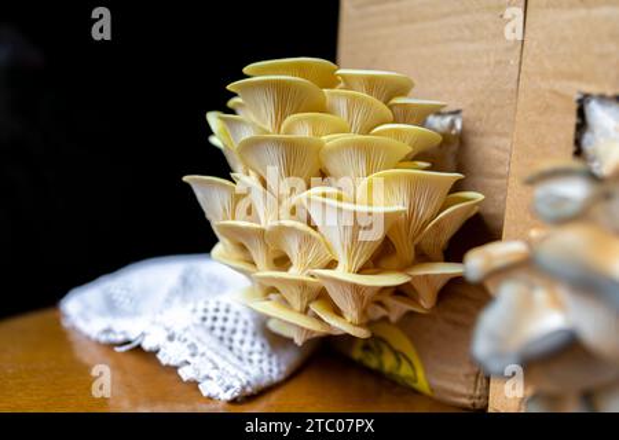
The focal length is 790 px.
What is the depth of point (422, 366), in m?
0.558
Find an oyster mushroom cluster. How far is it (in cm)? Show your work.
Position in the image: (330, 198)
Edges: (275, 61), (380, 316)
Span in pixels = √((380 − 275)² + (316 − 61)²) = 276 px
Physical span ≈ 17.1 cm
Depth = focal length × physical span ÷ span in pixels = 790 × 17.1 ÷ 276 = 48.9 cm
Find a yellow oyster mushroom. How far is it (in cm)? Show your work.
Position in the image: (410, 197)
Edges: (398, 266), (414, 169)
Span in pixels = √((414 − 398)² + (266 − 169)²) = 98 px
Physical span ≈ 5.8 cm
Depth = focal length × physical span ÷ span in pixels = 790 × 5.8 ÷ 98 = 46.8 cm
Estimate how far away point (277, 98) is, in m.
0.486
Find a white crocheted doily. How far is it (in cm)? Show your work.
Position in the image: (185, 323)
Edges: (77, 288), (297, 365)
Span in pixels = √((297 − 77)² + (365 − 288)²) = 233 px
Physical span ≈ 17.3 cm
Depth = focal length × physical span ÷ span in pixels = 790 × 17.3 ÷ 233 = 58.7 cm
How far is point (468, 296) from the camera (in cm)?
53.0
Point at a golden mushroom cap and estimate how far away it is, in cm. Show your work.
Position in the image: (278, 98)
Edges: (229, 90), (323, 99)
Span in pixels = √((323 − 229)² + (99 − 90)²) = 94 px
Physical span ≈ 5.9 cm
Depth = focal length × physical span ÷ span in pixels = 790 × 5.9 ÷ 94 = 49.6 cm
